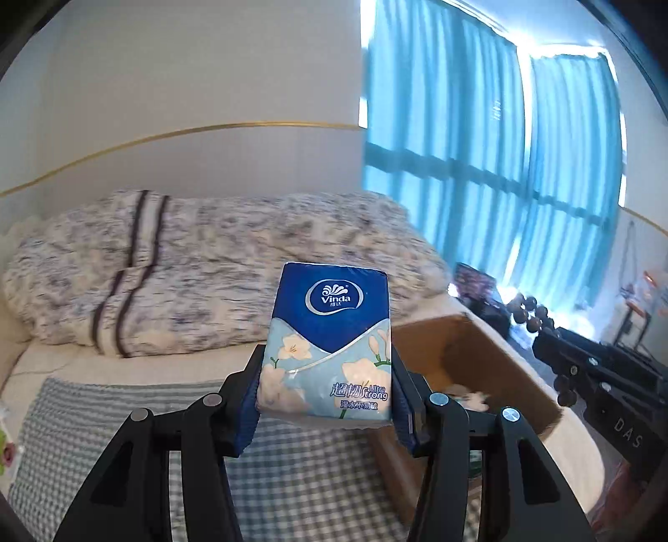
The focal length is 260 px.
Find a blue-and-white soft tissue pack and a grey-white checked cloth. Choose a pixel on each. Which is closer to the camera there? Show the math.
Blue-and-white soft tissue pack: pixel (328, 360), depth ≈ 9.5 cm
Grey-white checked cloth: pixel (297, 484), depth ≈ 29.5 cm
Depths: 9.5 < 29.5
Closer: blue-and-white soft tissue pack
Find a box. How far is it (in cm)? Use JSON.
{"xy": [446, 349], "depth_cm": 45.8}
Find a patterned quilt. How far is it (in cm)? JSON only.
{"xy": [130, 273], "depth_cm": 64.8}
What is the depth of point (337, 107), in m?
1.076
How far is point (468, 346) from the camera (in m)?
0.418
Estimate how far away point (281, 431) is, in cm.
38.3
